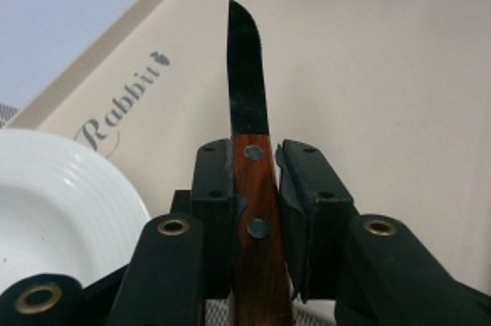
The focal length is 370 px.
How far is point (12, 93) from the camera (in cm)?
25.6
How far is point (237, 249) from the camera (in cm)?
8.9
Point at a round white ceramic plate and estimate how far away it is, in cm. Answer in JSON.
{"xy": [7, 207], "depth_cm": 17.3}
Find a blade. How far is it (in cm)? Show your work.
Position in the image: (246, 78)
Edge pixels: (228, 68), (262, 66)
Span in pixels = √((262 − 228)² + (68 − 66)²) = 34 px
Real span ≈ 1.3 cm
Depth = focal length × real span ÷ span in pixels = 370 × 1.3 ÷ 34 = 14.1 cm
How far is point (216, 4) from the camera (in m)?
0.29
